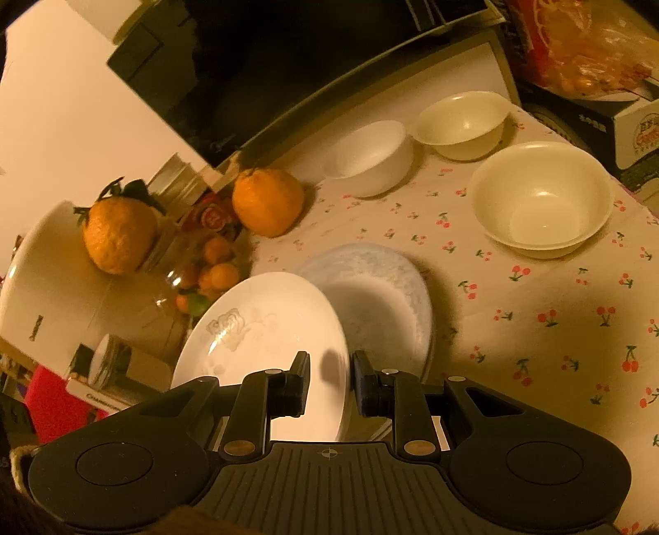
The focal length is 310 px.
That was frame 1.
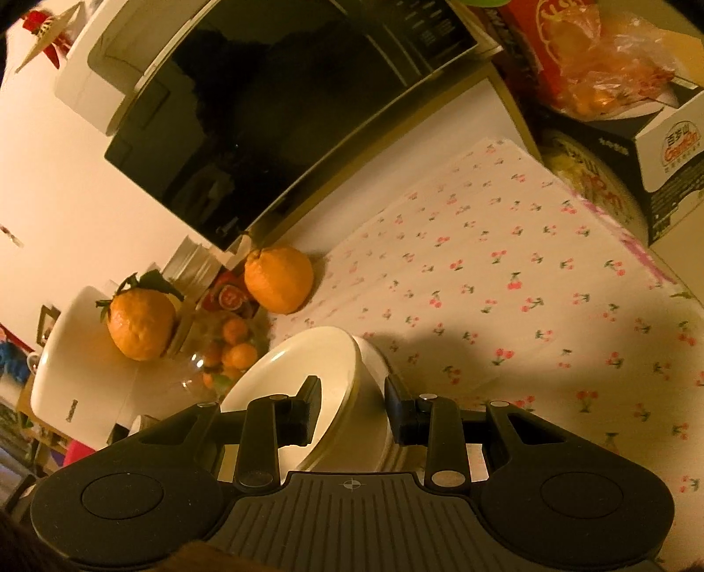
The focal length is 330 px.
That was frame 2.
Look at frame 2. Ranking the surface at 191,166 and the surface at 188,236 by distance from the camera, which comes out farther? I'd go with the surface at 188,236.
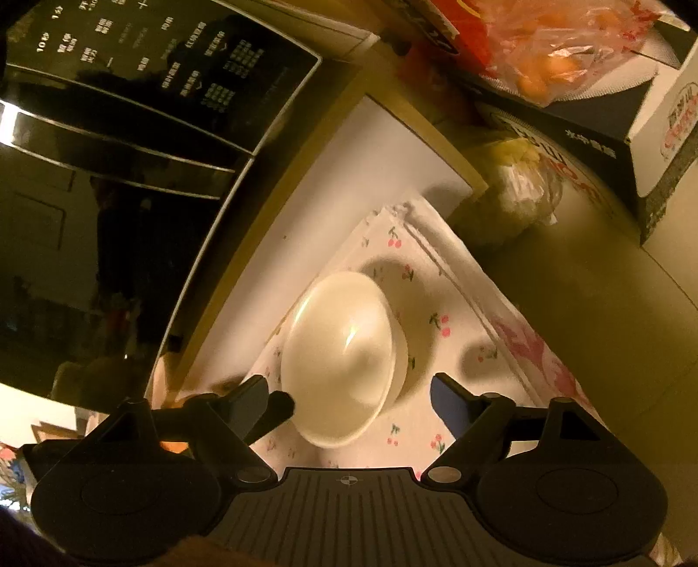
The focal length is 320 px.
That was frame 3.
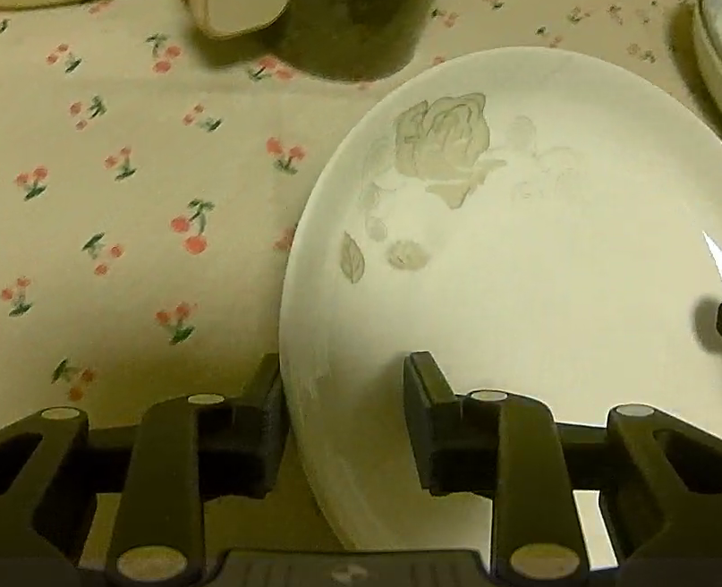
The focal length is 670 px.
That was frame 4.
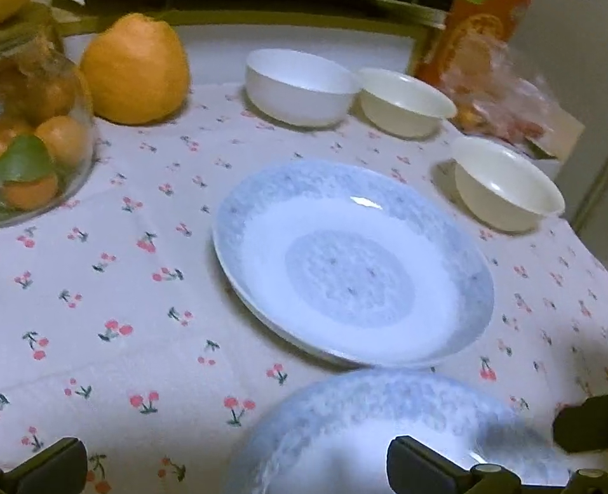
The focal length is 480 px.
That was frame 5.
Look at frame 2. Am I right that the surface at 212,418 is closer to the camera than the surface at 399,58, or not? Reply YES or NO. YES
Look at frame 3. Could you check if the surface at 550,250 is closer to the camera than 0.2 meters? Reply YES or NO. NO
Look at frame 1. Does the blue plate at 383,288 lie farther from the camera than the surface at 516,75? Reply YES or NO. NO
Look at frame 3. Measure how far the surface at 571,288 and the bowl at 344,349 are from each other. It comes to 0.366 meters.
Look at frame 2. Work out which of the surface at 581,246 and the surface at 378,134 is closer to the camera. The surface at 581,246.
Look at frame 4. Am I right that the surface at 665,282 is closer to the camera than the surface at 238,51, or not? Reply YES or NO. YES
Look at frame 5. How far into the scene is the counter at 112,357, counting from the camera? 0.209 meters, roughly.
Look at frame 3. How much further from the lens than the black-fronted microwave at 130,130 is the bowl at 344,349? The bowl at 344,349 is farther by 0.105 meters.
